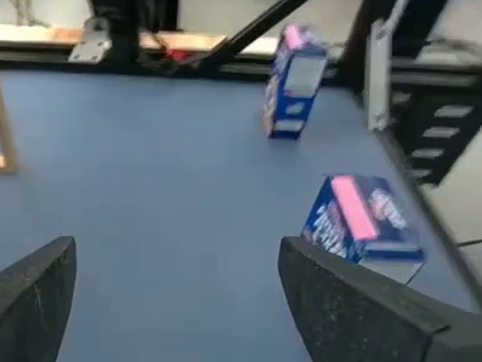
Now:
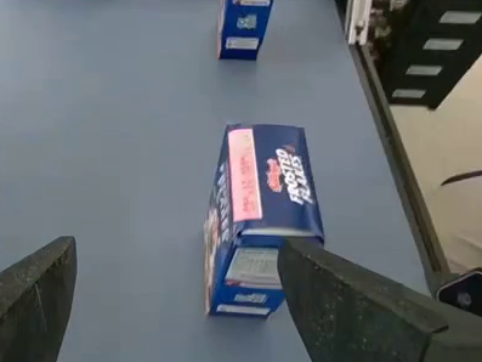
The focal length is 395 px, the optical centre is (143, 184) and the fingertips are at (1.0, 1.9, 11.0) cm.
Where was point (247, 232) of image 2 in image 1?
[366, 248]
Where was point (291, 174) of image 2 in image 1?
[388, 209]
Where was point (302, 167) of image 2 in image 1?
[393, 204]
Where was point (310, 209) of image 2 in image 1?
[409, 233]
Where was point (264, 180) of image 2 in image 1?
[369, 212]
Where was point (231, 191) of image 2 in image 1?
[344, 220]
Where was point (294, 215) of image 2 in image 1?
[398, 236]
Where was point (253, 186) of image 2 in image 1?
[362, 216]
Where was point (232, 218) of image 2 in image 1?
[351, 239]
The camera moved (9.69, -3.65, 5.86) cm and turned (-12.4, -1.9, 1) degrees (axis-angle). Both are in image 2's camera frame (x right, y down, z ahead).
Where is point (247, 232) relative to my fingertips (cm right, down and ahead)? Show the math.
Match in image 1: (366, 248)
Lens distortion: small
Corrected for the turn = (366, 248) rotated by (12.4, 1.9, -1) degrees = (382, 158)
Parallax in x = 382 - 247 = 135 px
Pixels from centre = 382 - 143 = 239 px
Depth = (focal length * move right - pixels from centre * move ahead) / parallax = (395 * 9.69 - 239 * 5.86) / 135 = (3827.55 - 1400.54) / 135 = 2427.01 / 135 = 18.0 cm
Right of the camera = (x - centre x) * depth / focal length = (247 - 143) * 18.0 / 395 = 4.7 cm
Down from the camera = (y - centre y) * depth / focal length = (232 - 184) * 18.0 / 395 = 2.2 cm
Offset = (right, down, depth) - fingertips = (4.7, 2.2, 18.0) - (1.0, 1.9, 11.0) = (3.7, 0.3, 7.0) cm
Is that point where the fingertips would close? no
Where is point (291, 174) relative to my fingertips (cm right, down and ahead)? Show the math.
Match in image 1: (388, 209)
Lens distortion: small
Corrected for the turn = (388, 209) rotated by (12.4, 1.9, -1) degrees = (409, 118)
Parallax in x = 409 - 291 = 118 px
Pixels from centre = 409 - 143 = 266 px
Depth = (focal length * move right - pixels from centre * move ahead) / parallax = (395 * 9.69 - 266 * 5.86) / 118 = (3827.55 - 1558.76) / 118 = 2268.79 / 118 = 19.2 cm
Right of the camera = (x - centre x) * depth / focal length = (291 - 143) * 19.2 / 395 = 7.2 cm
Down from the camera = (y - centre y) * depth / focal length = (174 - 184) * 19.2 / 395 = -0.5 cm
Offset = (right, down, depth) - fingertips = (7.2, -0.5, 19.2) - (1.0, 1.9, 11.0) = (6.2, -2.4, 8.2) cm
Is that point where the fingertips would close? no
